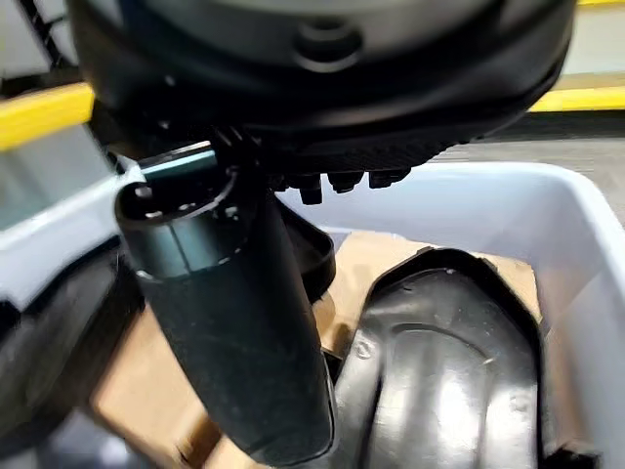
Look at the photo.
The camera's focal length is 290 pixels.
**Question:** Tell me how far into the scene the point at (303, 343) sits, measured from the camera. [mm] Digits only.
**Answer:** 76

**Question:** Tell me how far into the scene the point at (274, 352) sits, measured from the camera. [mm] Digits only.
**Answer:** 71

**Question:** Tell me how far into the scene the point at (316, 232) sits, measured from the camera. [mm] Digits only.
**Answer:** 240

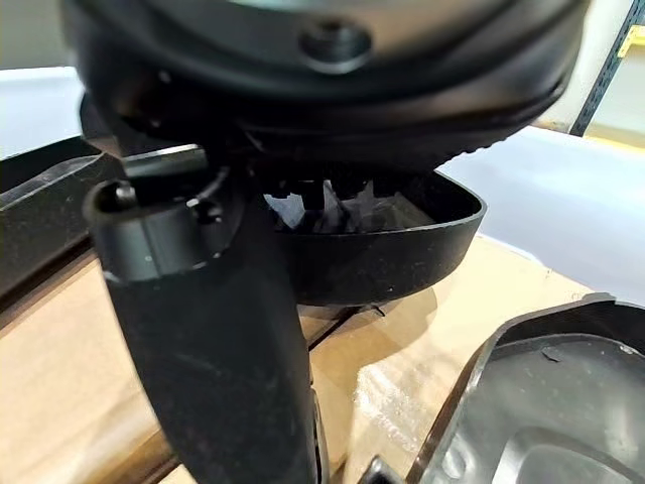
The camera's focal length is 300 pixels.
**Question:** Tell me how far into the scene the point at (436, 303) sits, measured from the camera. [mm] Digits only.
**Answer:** 145

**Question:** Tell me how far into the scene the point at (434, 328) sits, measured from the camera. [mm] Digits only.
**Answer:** 133

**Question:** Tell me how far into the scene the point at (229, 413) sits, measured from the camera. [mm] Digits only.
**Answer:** 59

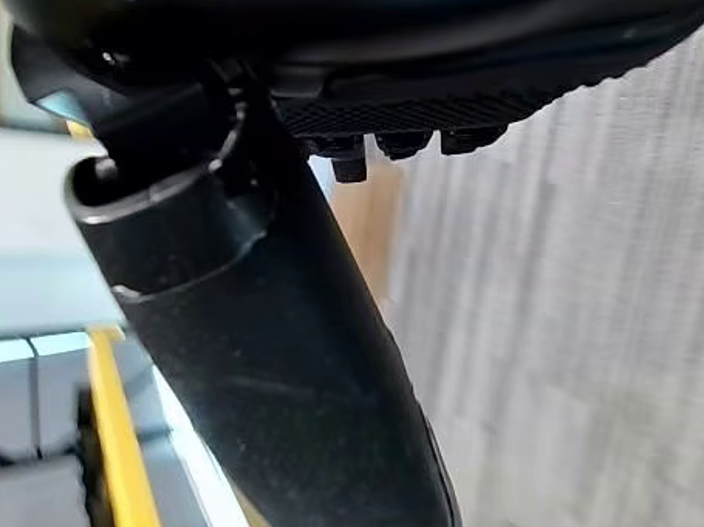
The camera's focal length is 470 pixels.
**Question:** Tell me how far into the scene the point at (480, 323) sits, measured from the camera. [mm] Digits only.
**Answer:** 942

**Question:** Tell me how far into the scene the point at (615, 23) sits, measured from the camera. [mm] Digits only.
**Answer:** 53

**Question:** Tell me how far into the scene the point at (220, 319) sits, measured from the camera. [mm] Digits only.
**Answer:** 63

